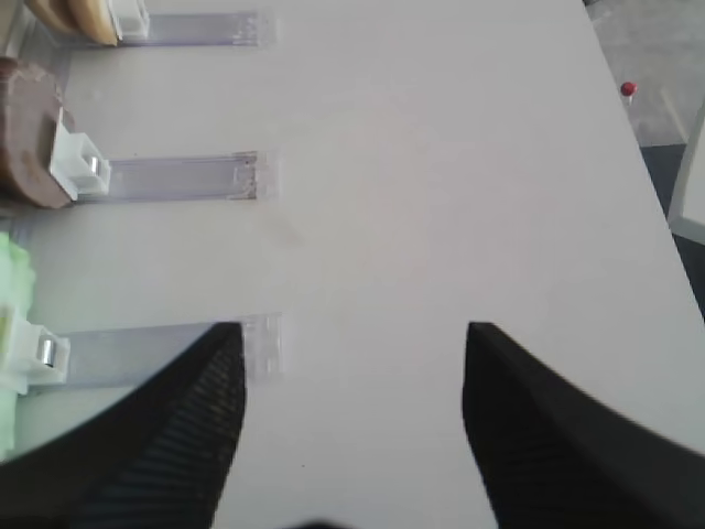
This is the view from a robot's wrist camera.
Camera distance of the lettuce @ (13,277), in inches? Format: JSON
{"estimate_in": 11.5}

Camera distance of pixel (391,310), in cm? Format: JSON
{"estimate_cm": 34.5}

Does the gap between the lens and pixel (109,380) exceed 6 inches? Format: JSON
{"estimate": true}

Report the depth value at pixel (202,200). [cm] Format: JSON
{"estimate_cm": 37.5}

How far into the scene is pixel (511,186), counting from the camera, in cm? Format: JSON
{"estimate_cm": 39.2}

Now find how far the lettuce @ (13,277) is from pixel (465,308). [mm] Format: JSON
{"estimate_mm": 262}

